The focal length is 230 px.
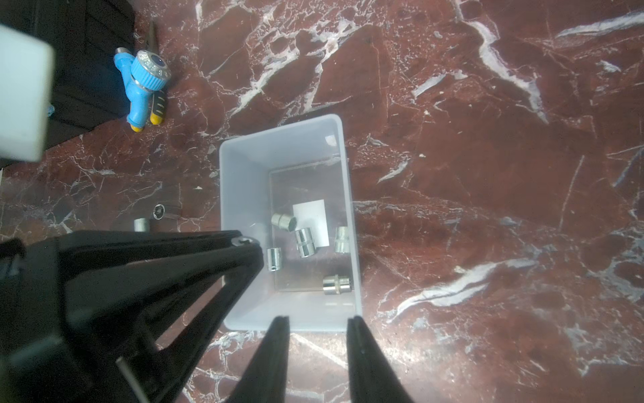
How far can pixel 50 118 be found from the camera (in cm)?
31.8

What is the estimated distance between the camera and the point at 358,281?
0.153 meters

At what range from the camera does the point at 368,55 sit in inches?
9.73

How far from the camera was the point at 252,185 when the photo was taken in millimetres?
233

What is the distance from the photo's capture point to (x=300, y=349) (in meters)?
0.230

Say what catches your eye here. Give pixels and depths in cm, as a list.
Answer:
- worktop (488,175): 20.1 cm

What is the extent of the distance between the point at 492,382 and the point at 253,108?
0.343 meters

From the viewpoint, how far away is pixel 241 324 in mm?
174

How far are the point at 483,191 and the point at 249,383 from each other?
8.76 inches

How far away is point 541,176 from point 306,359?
0.263 meters

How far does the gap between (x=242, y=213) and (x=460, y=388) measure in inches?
9.14

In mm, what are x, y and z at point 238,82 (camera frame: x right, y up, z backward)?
(-100, 140, -294)

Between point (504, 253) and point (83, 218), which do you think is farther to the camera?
point (83, 218)

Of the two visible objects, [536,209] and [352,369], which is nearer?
[352,369]

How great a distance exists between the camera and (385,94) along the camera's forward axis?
0.774ft

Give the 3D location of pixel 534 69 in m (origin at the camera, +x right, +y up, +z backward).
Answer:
(0.194, 0.107, -0.200)

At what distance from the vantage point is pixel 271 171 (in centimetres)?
26.2

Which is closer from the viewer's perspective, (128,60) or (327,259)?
(327,259)
